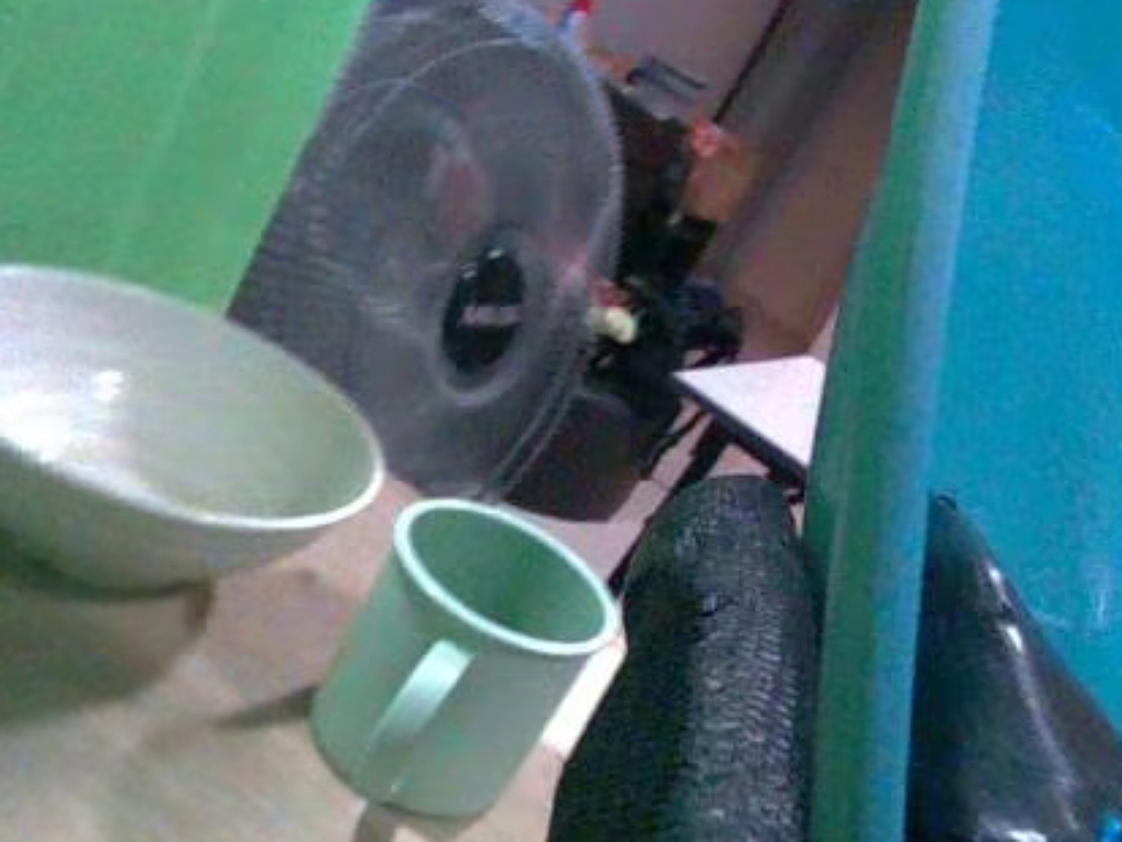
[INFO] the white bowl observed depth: 43.2 cm
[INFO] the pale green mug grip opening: 7.4 cm
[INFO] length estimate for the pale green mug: 11.2 cm
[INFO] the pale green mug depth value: 34.5 cm
